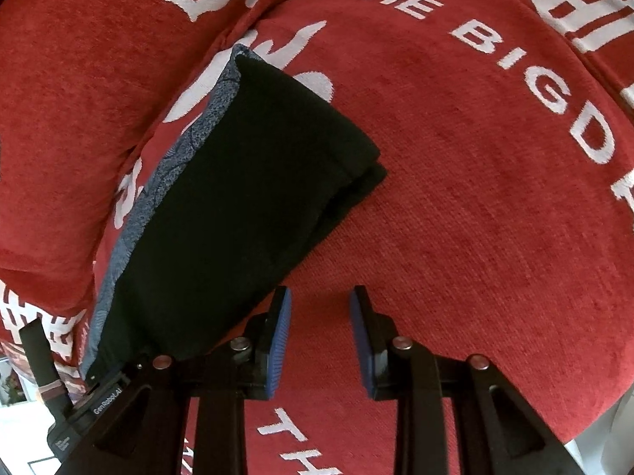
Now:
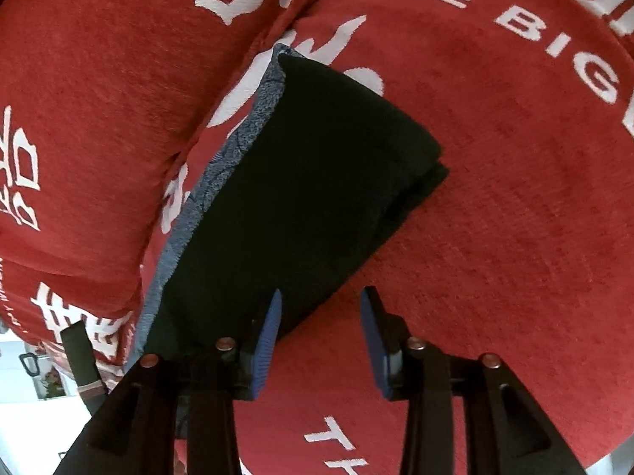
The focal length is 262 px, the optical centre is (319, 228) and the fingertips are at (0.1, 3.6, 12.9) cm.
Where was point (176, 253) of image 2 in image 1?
[128, 248]
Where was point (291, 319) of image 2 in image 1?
[233, 311]
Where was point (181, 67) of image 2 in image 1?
[144, 62]
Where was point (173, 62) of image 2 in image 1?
[137, 56]
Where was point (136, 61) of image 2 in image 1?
[101, 54]
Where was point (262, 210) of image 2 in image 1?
[210, 206]
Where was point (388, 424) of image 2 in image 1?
[337, 415]
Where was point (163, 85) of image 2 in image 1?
[126, 80]
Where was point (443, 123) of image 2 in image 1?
[385, 128]
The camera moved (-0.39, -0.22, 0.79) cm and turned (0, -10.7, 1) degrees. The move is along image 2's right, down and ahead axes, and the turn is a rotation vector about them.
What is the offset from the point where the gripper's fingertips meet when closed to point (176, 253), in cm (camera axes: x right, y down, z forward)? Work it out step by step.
Match in image 1: (128, 248)
Lens distortion: too large to triangulate
Depth by eye ≈ 23.9 cm
Right of the camera ≈ -14.7 cm
Down from the camera ≈ 2.6 cm
Offset = (right, down, depth) - fingertips = (-14.7, 2.6, 23.9) - (0.1, 3.6, 12.9) = (-14.8, -1.0, 11.0) cm
Between the fingers? no
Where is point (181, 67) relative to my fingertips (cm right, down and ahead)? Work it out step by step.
Match in image 1: (144, 62)
Lens distortion: too large to triangulate
Depth by eye ≈ 19.0 cm
Right of the camera ≈ -13.3 cm
Down from the camera ≈ -15.5 cm
Offset = (right, down, depth) - fingertips = (-13.3, -15.5, 19.0) - (0.1, 3.6, 12.9) = (-13.4, -19.1, 6.1) cm
Between the fingers? no
